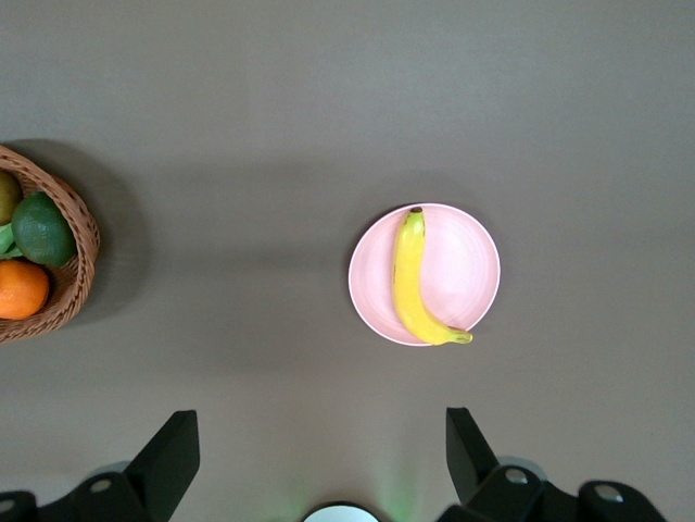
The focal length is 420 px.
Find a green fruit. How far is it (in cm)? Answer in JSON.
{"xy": [45, 238], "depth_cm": 47.9}
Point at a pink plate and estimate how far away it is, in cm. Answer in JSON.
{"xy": [459, 282], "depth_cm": 57.1}
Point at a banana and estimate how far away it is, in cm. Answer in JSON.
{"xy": [416, 318], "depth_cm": 55.3}
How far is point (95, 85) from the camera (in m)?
0.494
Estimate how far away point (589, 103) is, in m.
0.502
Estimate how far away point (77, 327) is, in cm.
59.6
